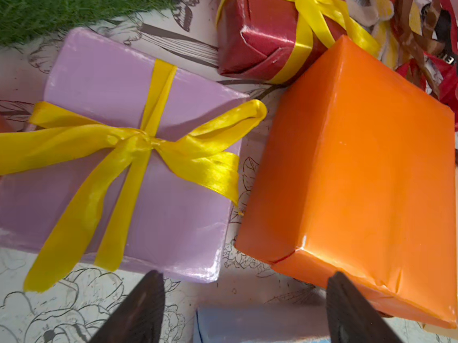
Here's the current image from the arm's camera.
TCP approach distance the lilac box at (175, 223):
6 centimetres.
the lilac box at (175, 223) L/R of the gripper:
Left.
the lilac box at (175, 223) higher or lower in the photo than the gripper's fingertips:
Higher.
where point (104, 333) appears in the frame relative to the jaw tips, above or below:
Below.
